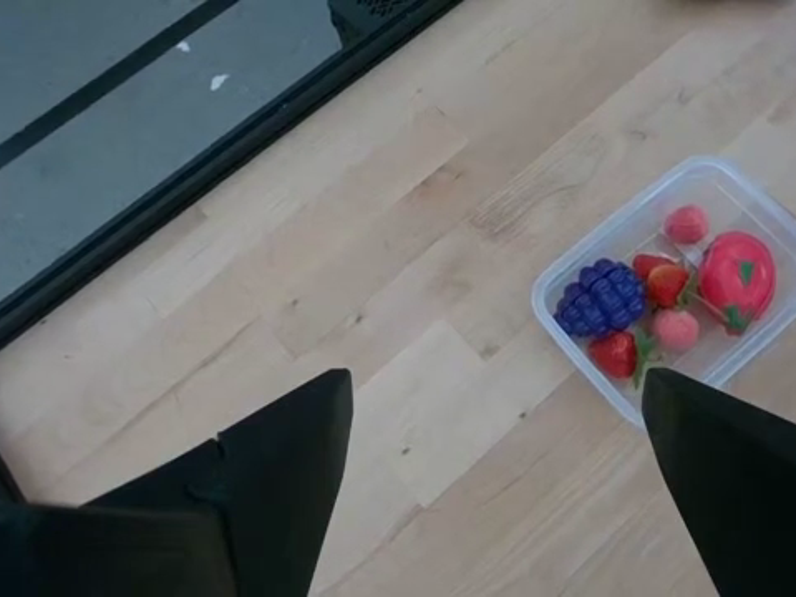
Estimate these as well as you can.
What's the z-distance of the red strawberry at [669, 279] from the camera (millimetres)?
roughly 352 mm

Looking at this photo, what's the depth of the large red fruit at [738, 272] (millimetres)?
roughly 345 mm

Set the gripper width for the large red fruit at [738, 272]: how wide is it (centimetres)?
roughly 5.1 cm

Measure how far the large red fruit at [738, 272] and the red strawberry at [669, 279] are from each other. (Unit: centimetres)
roughly 4.3 cm

